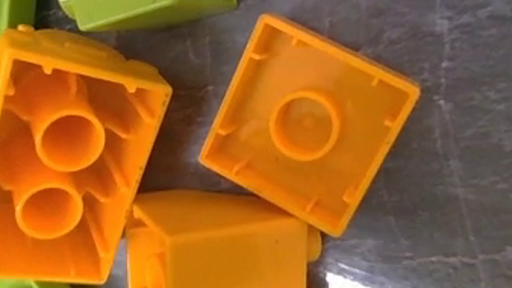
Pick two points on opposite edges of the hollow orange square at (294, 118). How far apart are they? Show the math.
Physical size: about 3.1 cm
Edges: (230, 86), (382, 162)
Size in the image = sqrt((382 - 230)^2 + (162 - 86)^2) = 170 px
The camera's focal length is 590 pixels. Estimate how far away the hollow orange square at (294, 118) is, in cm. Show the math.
Distance from the camera = focal length * physical size / size in the image = 590 * 3.1 / 170 = 10.8 cm
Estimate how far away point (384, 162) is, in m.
0.120
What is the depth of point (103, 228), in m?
0.127
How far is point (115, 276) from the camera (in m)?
0.147
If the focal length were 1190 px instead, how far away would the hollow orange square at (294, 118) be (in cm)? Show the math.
Distance from the camera = focal length * physical size / size in the image = 1190 * 3.1 / 170 = 21.7 cm
